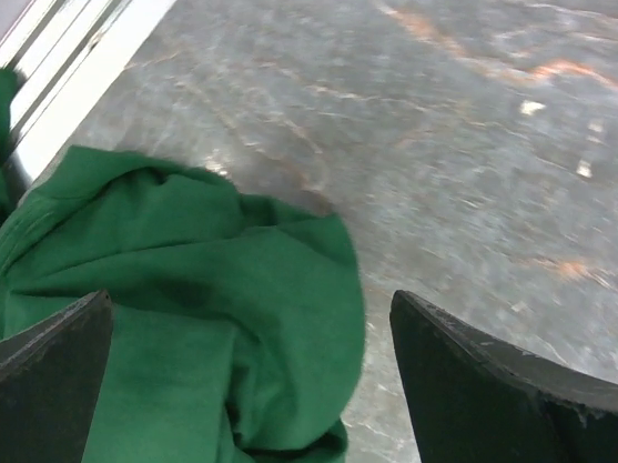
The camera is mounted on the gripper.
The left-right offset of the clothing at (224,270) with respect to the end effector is 1.2 cm to the left.
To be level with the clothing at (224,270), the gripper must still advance 4.9 cm.
